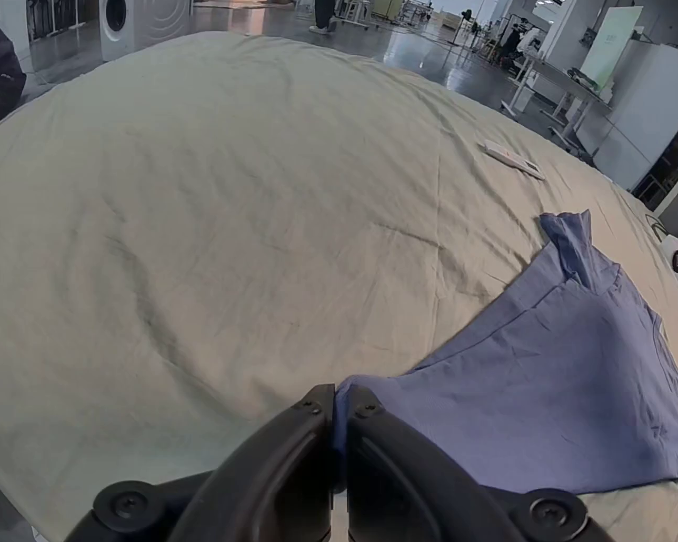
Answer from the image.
Q1. quick q: the point at column 293, row 311 under 10 centimeters from the cam? (Y/N)
A1. N.

Q2. Work out whether the point at column 420, row 318 or the point at column 349, row 150 is the more distant one.
A2. point at column 349, row 150

Q3. I'd like to know which is nearer the camera: the point at column 553, row 373 or the point at column 137, row 59.
A3. point at column 553, row 373

Q4. Quick one: how much further out is the point at column 157, row 42 than the point at column 145, row 421 (cm)? Just the number.
A4. 140.7

Q5. Let me check the distance from the point at column 157, row 42 to the point at column 349, row 150. Measure in cm. Just the number.
A5. 241.5

Q6. how far apart the point at column 293, row 311 and the point at column 145, row 421
Measure in cm. Just the number.
A6. 14.1

